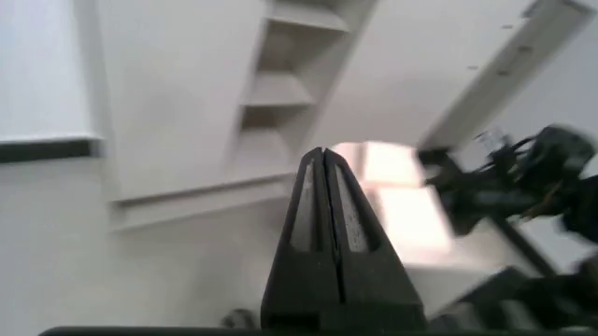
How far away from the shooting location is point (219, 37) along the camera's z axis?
460 mm

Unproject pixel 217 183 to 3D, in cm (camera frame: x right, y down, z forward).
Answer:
(-19.1, 2.5, 73.0)

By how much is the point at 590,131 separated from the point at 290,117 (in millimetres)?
1092

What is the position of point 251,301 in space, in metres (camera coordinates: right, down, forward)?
(-0.116, 0.332, 0.779)

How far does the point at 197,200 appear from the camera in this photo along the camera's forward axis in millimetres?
747

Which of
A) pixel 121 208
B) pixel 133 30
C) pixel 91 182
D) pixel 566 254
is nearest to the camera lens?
pixel 133 30

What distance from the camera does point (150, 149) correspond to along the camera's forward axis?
1.805ft

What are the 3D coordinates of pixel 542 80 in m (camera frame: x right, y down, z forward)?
(0.969, -0.366, 1.176)

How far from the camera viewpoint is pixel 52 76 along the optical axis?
0.599 meters

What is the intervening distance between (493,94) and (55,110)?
1.447 metres

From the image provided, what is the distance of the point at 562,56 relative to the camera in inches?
44.13

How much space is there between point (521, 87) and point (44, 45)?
5.123 feet

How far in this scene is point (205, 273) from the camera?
79.1cm

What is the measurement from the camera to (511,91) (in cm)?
125.8

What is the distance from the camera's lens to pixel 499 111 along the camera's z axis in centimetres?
131.9

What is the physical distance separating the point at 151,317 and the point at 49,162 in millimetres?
463

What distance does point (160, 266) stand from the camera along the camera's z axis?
761 mm

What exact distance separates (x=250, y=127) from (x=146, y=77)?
1.633 ft

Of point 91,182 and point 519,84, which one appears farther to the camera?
point 519,84

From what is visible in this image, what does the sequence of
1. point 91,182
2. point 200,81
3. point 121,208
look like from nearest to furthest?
1. point 200,81
2. point 121,208
3. point 91,182

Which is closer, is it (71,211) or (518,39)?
(71,211)

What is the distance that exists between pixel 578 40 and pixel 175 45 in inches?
54.63

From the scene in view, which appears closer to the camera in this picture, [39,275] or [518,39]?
[39,275]
